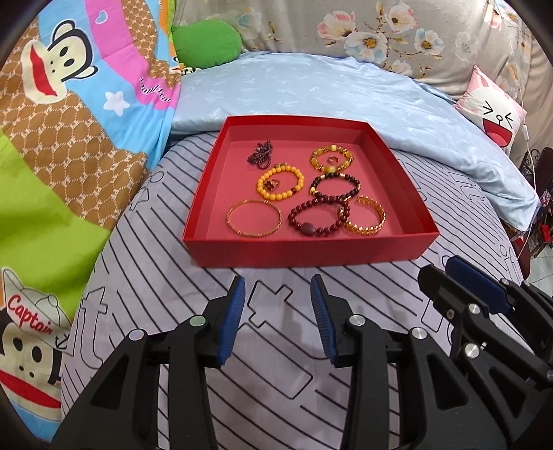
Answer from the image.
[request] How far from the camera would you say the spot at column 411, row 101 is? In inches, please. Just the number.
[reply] 20.4
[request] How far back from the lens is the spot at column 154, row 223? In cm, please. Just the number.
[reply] 23.0
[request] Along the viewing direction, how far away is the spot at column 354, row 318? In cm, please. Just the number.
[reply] 7.6
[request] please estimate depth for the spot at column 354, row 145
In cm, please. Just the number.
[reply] 34.7
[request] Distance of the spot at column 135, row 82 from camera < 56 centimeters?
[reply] Yes
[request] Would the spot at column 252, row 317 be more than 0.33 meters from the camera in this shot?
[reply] No
